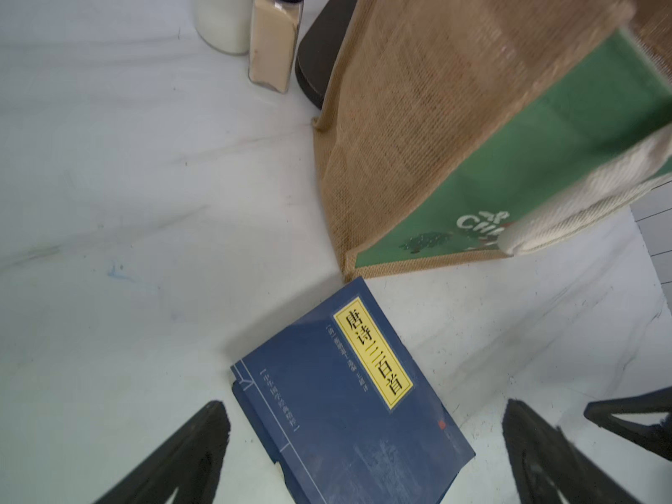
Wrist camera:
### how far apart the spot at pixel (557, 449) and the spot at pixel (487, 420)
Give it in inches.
Around 11 inches.

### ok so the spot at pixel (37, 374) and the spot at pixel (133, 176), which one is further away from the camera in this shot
The spot at pixel (133, 176).

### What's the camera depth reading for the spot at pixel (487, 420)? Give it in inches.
Looks like 12 inches.

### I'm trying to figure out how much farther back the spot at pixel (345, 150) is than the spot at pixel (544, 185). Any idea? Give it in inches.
By about 3 inches.

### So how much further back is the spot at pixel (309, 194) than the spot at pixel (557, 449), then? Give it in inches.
Roughly 9 inches.

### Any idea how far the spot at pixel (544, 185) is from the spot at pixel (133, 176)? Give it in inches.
roughly 12 inches

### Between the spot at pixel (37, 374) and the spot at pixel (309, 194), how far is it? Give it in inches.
It comes to 9 inches.

